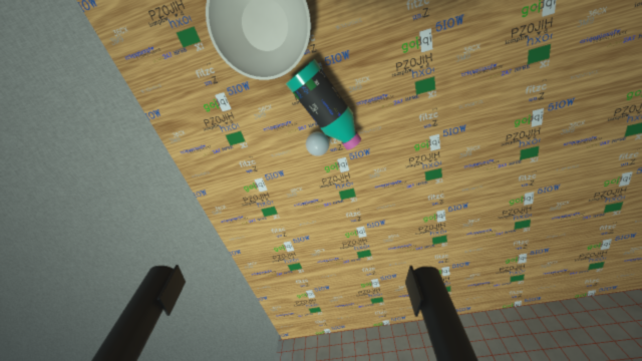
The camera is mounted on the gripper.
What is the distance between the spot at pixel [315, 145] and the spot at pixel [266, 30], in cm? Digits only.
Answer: 17.8
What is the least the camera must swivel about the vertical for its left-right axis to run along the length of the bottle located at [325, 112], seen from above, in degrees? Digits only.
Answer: 53
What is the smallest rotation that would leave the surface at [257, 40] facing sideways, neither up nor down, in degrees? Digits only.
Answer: 89
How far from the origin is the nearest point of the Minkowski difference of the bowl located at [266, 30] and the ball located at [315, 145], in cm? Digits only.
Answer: 10.3
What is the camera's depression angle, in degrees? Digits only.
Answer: 61
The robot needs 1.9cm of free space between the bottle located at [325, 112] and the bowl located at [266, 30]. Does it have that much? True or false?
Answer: false
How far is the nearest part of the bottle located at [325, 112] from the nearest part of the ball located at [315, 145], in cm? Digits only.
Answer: 0.5
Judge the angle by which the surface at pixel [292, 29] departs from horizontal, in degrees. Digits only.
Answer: 45
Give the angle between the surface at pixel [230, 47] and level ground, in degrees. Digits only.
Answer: 53
